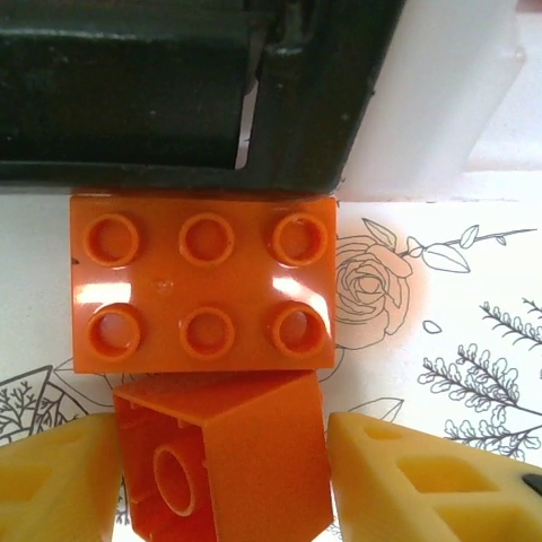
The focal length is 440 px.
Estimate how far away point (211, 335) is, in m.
0.079
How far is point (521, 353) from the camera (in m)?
0.104
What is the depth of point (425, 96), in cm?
5.4
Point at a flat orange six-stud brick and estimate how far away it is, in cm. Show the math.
Pixel: (203, 294)
Edges: (71, 283), (335, 283)
Size in pixels = 335 - 71 = 264 px
Actual size ≈ 4.7 cm
Depth = focal length · actual size / size in pixels = 440 · 4.7 / 264 = 7.8 cm
